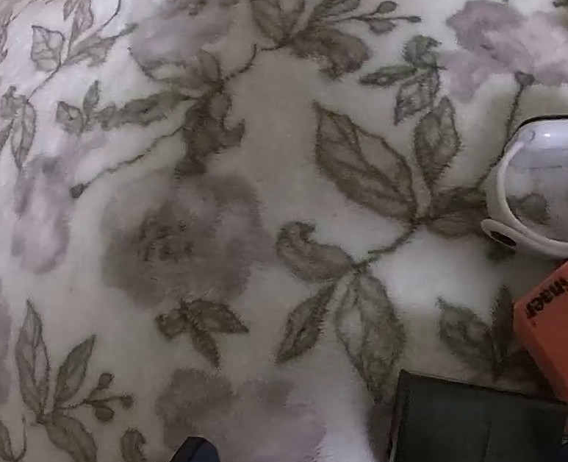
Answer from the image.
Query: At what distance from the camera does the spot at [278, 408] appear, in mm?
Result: about 145 millimetres
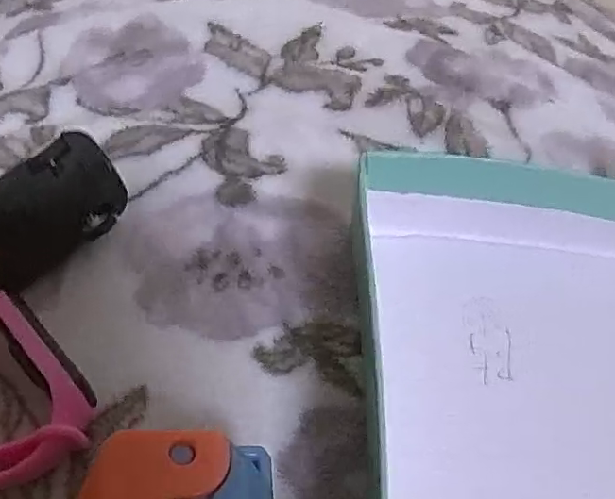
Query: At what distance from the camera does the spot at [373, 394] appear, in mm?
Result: about 126 millimetres
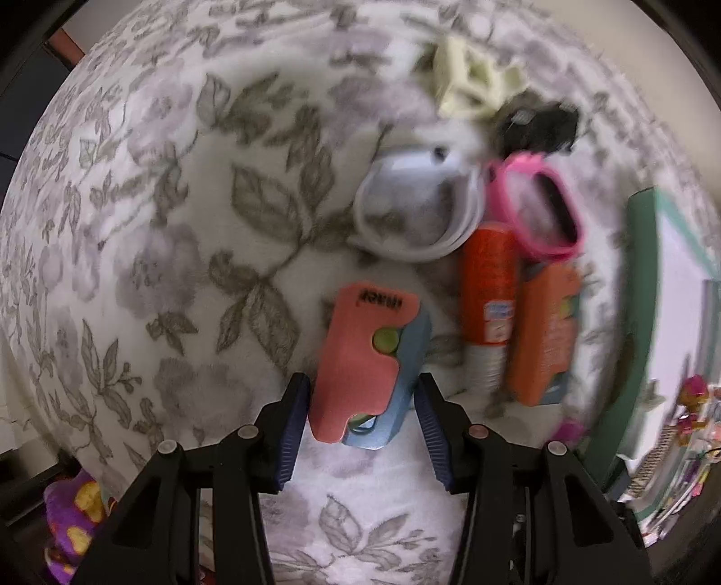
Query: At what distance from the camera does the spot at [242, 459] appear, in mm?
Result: about 64 millimetres
